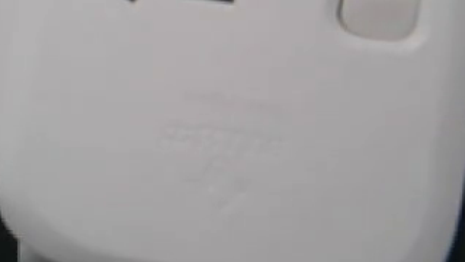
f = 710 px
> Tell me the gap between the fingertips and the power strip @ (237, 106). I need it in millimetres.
Approx. 30 millimetres
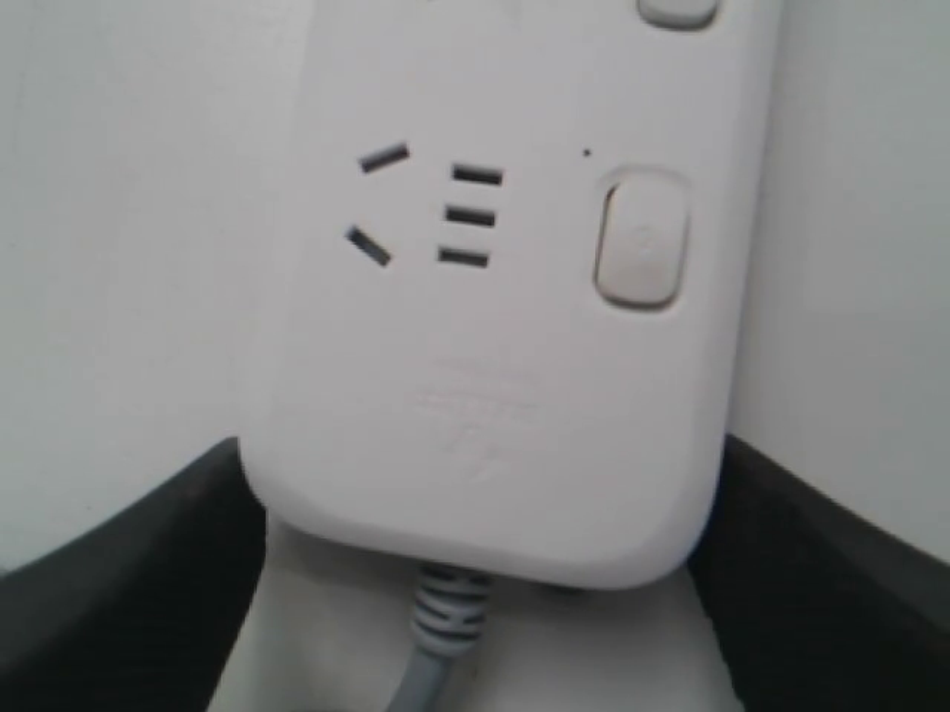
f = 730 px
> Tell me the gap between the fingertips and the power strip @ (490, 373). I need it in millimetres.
Approx. 30 millimetres
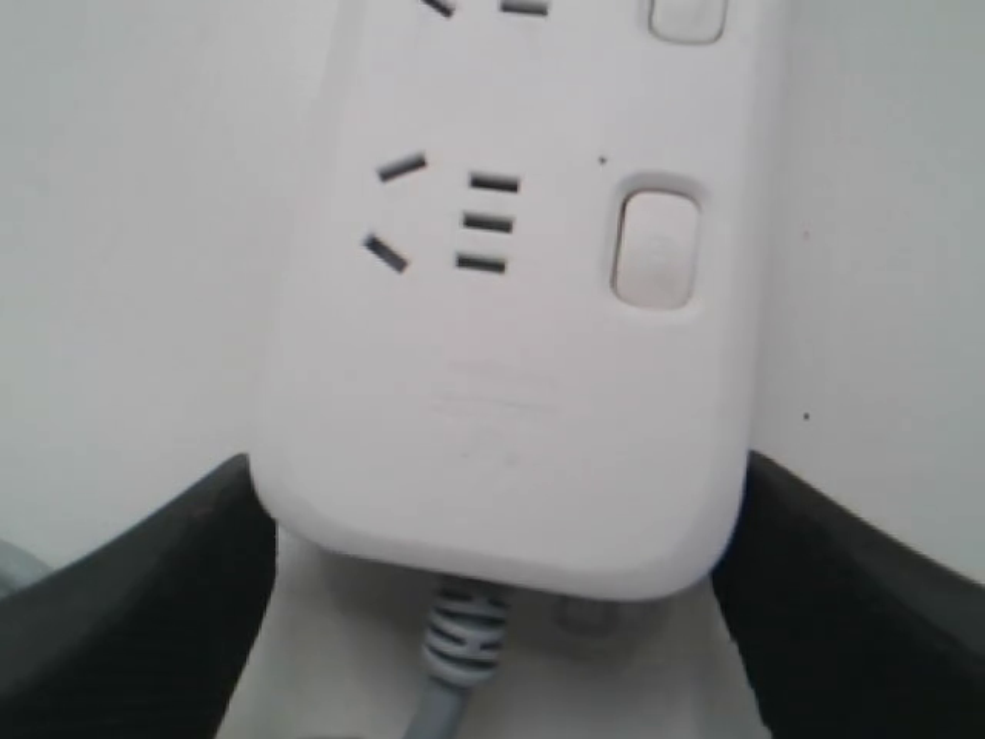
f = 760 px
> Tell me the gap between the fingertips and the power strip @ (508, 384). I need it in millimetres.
Approx. 33 millimetres
